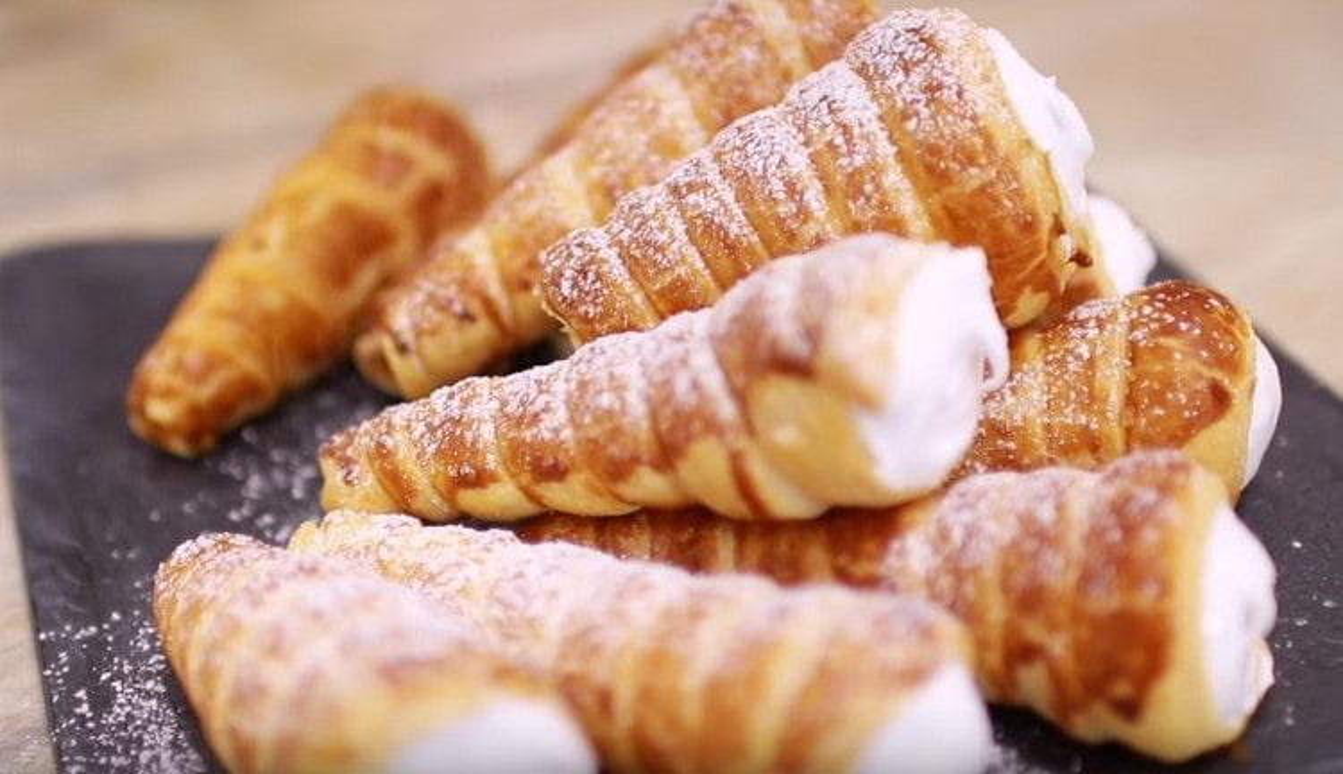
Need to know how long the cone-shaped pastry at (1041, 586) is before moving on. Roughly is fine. It measures roughly 5 in.
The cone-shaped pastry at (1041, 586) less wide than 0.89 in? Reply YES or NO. NO.
